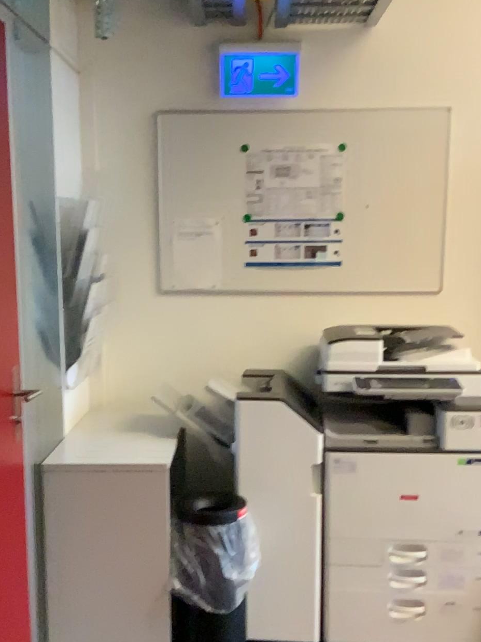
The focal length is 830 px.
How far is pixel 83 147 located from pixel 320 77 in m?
1.01

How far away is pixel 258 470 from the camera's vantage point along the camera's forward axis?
2.92 meters

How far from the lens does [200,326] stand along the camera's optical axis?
3534 millimetres

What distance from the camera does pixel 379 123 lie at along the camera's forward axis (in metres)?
3.43

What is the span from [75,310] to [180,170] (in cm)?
79

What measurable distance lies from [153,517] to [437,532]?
101 centimetres

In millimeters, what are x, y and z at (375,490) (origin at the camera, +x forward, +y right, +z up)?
(2893, 474, -593)

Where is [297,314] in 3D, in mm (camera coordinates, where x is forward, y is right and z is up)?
(3527, 243, 26)

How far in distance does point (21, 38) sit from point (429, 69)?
1653 millimetres

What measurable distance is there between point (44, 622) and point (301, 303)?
1.62 meters

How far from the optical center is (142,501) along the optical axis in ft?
8.86

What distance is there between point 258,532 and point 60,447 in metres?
0.77

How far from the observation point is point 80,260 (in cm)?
308

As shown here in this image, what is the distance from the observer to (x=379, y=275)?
350cm

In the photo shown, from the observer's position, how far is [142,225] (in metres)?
3.50

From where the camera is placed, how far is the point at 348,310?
139 inches

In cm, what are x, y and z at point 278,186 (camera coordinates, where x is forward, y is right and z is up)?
(346, 16, 56)

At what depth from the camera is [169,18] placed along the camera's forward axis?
340 cm
